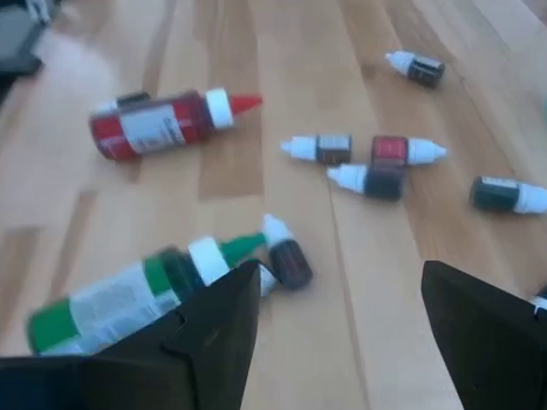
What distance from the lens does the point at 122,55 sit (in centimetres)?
38.9

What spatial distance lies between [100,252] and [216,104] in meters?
0.127

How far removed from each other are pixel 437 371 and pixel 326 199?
119 mm

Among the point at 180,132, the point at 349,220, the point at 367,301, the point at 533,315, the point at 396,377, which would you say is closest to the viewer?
the point at 533,315

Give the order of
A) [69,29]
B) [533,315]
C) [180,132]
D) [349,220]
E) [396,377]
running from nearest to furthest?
[533,315] < [396,377] < [349,220] < [180,132] < [69,29]

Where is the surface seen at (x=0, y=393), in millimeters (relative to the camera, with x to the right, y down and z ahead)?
(-26, 18, 38)

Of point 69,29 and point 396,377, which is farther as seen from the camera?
point 69,29

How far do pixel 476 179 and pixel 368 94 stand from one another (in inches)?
4.76

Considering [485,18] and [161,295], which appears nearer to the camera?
[161,295]

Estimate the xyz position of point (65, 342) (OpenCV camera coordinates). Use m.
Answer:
(-0.097, 0.065, 0.185)

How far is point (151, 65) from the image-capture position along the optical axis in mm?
372

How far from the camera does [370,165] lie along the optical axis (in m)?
0.258

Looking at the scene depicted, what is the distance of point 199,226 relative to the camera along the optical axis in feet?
0.817

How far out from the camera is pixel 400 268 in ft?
0.689

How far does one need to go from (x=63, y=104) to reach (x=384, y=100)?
0.278 metres

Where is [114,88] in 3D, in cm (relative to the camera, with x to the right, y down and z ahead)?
(-14.3, -10.5, 35.7)

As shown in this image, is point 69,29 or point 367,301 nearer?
point 367,301

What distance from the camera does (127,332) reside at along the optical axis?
19.1 centimetres

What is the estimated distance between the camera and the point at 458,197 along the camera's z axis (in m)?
0.232

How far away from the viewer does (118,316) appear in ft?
0.616

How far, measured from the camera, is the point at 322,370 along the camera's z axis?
0.185m

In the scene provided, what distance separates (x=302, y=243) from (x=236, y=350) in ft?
0.492

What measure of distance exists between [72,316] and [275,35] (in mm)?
303
